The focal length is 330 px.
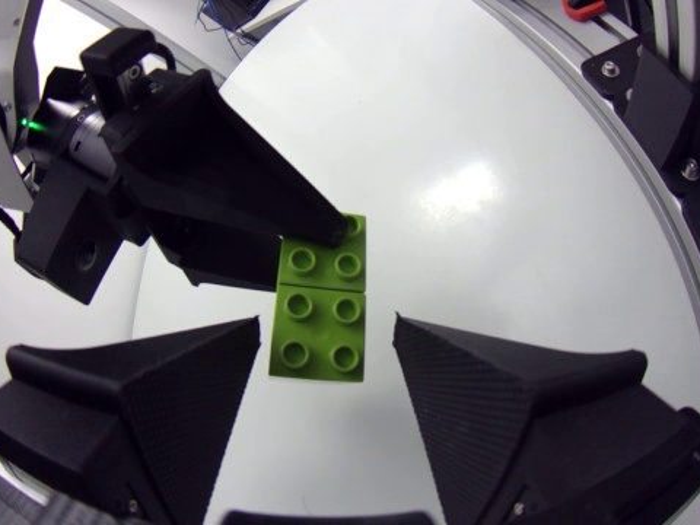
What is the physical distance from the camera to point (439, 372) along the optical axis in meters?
0.094

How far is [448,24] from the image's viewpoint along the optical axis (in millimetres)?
318

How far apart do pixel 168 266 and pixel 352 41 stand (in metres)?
0.534

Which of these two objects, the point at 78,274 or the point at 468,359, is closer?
the point at 468,359

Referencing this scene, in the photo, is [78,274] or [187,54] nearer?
[78,274]

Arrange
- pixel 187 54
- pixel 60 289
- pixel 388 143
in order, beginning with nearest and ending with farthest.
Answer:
pixel 60 289
pixel 388 143
pixel 187 54

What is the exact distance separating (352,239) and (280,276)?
0.095ft

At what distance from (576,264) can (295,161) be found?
1.141 feet

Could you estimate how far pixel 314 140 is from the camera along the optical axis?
1.325 feet

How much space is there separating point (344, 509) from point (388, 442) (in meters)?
0.074

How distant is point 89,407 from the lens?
4.1cm

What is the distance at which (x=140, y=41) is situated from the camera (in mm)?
71

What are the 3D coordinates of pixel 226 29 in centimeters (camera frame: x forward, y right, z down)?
(108.5, -51.2, -98.6)

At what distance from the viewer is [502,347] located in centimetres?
7.9

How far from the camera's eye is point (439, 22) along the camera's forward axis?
0.330 m

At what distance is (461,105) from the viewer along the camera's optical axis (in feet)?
0.895

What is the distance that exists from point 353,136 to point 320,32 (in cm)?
36.3

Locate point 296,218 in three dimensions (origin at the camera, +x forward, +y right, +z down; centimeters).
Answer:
(10.7, -1.7, -1.5)

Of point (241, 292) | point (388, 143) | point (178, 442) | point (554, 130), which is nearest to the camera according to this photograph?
point (178, 442)

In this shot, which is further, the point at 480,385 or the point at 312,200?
the point at 312,200

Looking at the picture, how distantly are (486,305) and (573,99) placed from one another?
182mm

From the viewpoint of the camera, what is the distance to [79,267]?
0.113 m

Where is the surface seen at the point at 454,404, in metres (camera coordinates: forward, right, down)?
(0.084, 0.030, 0.040)
